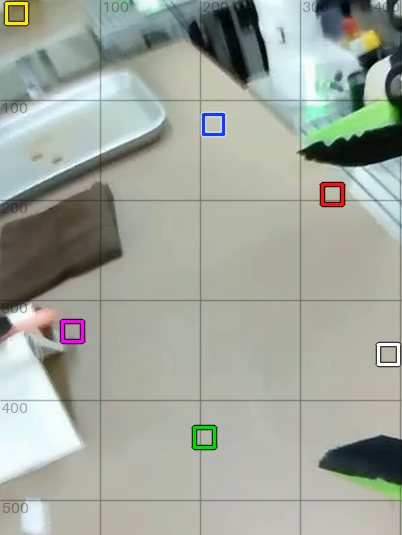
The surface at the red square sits 560mm from the camera.
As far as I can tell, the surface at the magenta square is 512mm from the camera.
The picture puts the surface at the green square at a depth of 389mm.
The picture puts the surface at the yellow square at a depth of 2357mm.
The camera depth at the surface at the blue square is 742mm.
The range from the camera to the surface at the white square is 398mm.
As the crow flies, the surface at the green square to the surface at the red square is 314mm.
